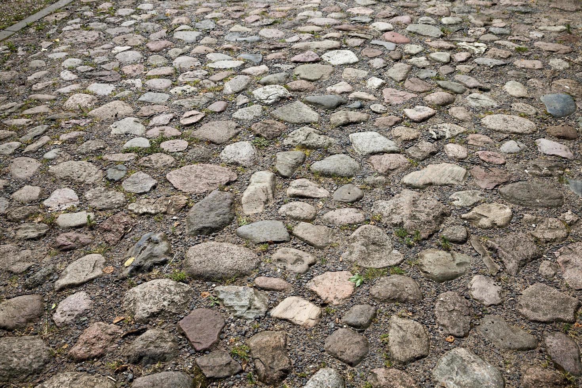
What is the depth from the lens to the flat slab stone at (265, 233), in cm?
261.7
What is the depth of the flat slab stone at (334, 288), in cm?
228.5
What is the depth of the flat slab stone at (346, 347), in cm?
200.0
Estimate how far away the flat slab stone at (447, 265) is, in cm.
239.1
